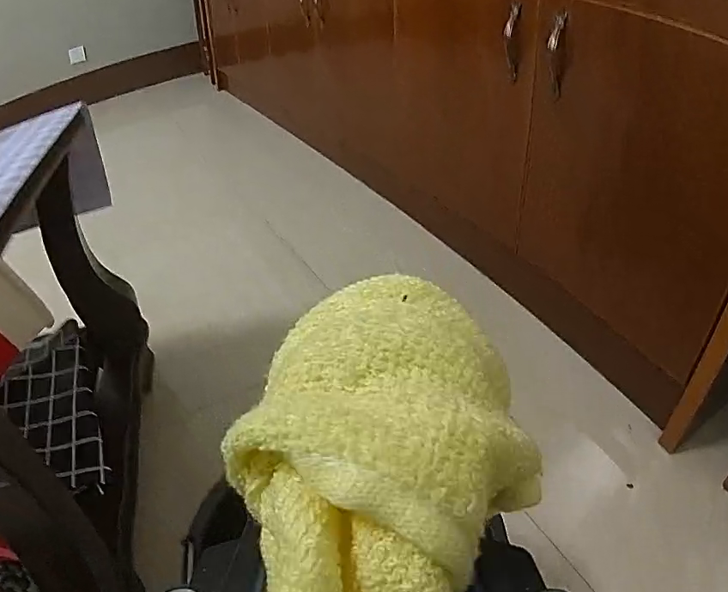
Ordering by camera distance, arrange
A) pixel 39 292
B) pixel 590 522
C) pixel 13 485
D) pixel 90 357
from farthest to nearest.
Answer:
pixel 39 292
pixel 90 357
pixel 590 522
pixel 13 485

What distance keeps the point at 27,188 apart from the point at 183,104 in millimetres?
1947

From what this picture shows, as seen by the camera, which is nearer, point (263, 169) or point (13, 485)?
point (13, 485)

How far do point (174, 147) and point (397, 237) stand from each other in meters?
0.992

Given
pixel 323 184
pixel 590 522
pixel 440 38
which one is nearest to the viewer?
pixel 590 522

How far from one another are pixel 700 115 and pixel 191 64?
2.707 m

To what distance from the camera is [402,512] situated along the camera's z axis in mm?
75

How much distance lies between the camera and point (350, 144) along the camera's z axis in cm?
131.9

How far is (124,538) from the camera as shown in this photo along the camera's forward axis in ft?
1.652

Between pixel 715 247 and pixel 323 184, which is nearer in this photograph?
pixel 715 247

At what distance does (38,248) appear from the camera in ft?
3.895

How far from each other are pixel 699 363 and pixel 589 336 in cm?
21.2

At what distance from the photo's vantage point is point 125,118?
2.089m

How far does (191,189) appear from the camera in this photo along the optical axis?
1391mm

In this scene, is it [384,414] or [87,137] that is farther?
[87,137]

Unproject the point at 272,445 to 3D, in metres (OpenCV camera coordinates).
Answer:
(-0.015, 0.025, 0.084)

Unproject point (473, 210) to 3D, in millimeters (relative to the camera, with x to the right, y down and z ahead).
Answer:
(202, -160, 959)

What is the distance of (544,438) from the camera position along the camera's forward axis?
699 millimetres

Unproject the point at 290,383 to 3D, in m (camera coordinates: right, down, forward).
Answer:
(-0.014, 0.017, 0.099)

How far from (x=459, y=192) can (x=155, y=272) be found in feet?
2.128

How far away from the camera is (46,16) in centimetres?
204.1

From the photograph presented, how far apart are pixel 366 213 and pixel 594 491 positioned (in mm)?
803

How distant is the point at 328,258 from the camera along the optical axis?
3.530 feet
